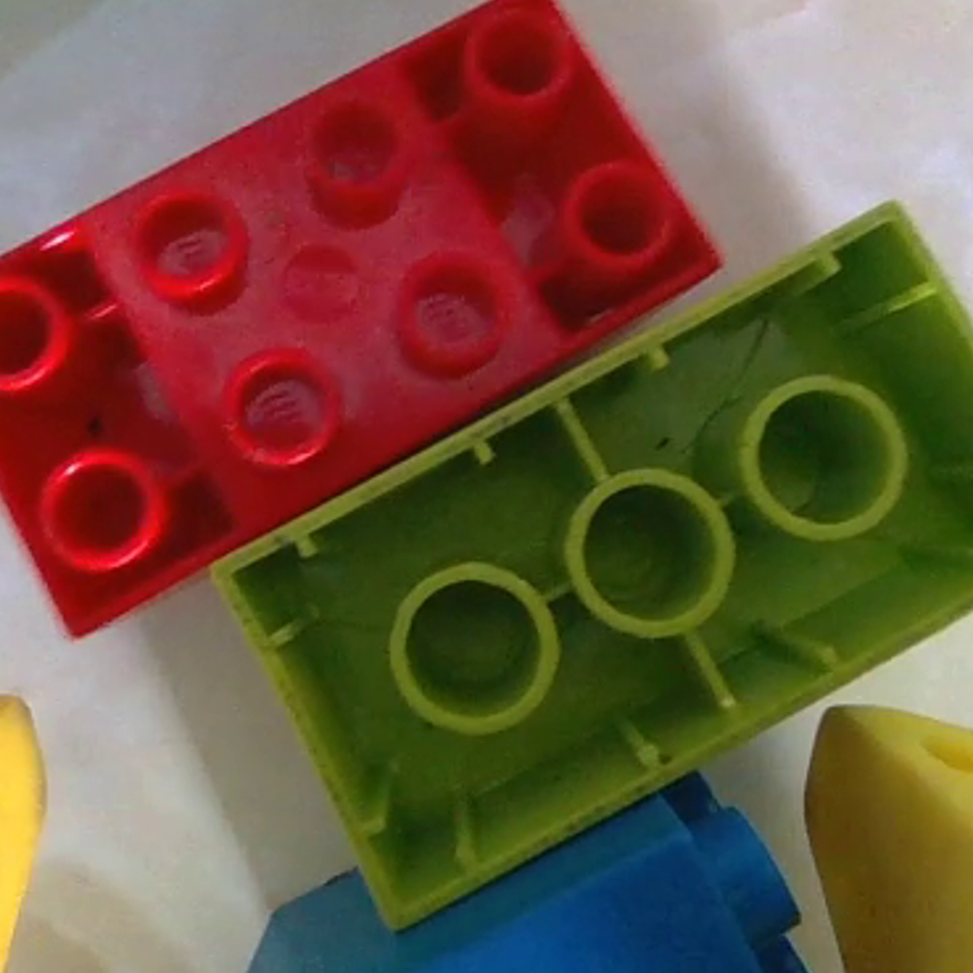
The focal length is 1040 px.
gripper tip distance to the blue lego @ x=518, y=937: 0.022 metres
